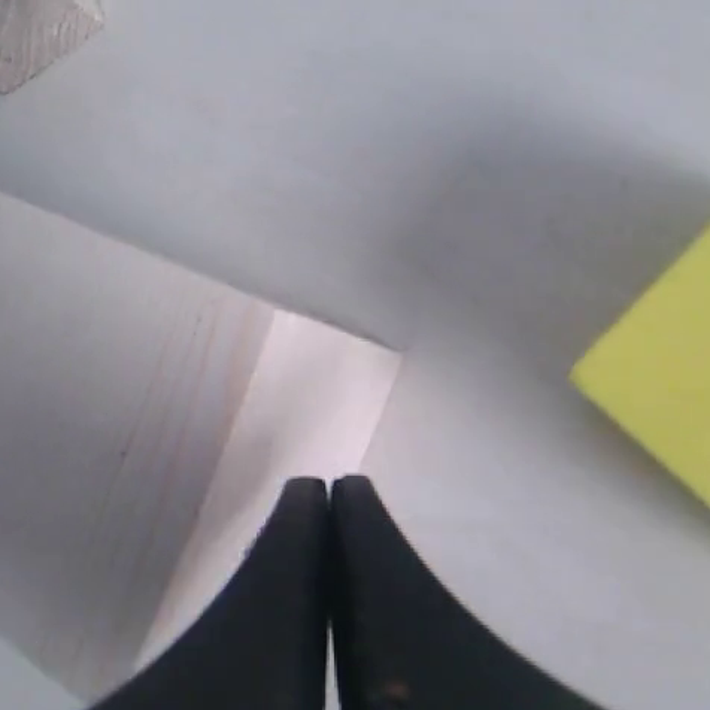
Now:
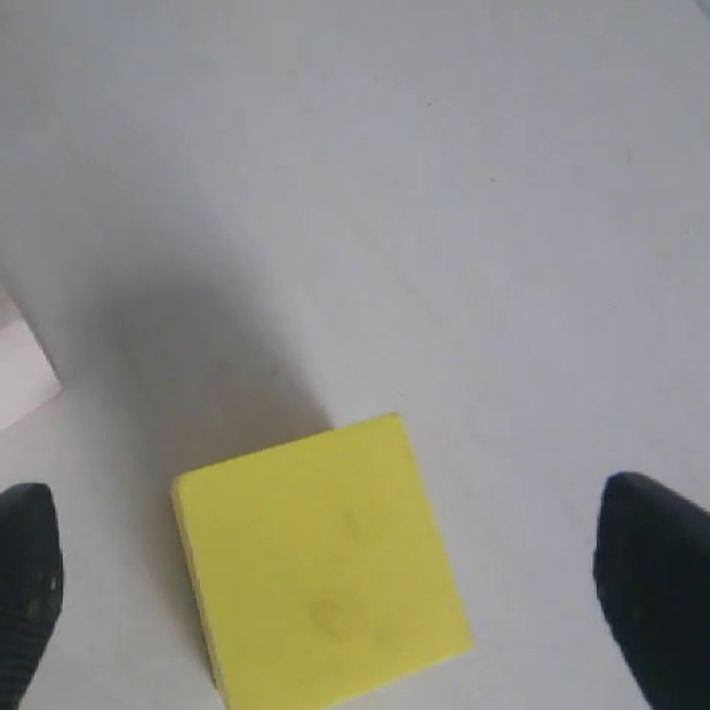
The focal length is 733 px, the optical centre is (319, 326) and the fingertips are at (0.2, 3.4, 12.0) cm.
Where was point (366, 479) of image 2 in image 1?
out of view
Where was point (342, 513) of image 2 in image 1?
out of view
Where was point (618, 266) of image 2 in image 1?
out of view
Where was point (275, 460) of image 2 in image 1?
[690, 268]
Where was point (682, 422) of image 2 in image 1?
out of view
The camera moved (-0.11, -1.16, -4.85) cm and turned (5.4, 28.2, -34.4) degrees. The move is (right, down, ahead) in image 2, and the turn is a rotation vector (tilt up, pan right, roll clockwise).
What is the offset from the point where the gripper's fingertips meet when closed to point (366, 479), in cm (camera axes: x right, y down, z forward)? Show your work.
Same point in image 1: out of view, so can't triangulate
Depth ≈ 18.5 cm
Right of the camera = (x - centre x) · depth / focal length = (366 - 319) · 18.5 / 733 = 1.2 cm
Down from the camera = (y - centre y) · depth / focal length = (479 - 326) · 18.5 / 733 = 3.9 cm
Offset = (right, down, depth) - fingertips = (1.2, 3.9, 18.5) - (0.2, 3.4, 12.0) = (1.0, 0.5, 6.5) cm
Would the fingertips close on that exact spot? no
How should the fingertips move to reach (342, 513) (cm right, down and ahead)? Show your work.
Same point in image 1: out of view, so can't triangulate
Depth ≈ 18.2 cm
Right of the camera = (x - centre x) · depth / focal length = (342 - 319) · 18.2 / 733 = 0.6 cm
Down from the camera = (y - centre y) · depth / focal length = (513 - 326) · 18.2 / 733 = 4.6 cm
Offset = (right, down, depth) - fingertips = (0.6, 4.6, 18.2) - (0.2, 3.4, 12.0) = (0.4, 1.2, 6.2) cm
Would the fingertips close on that exact spot? no
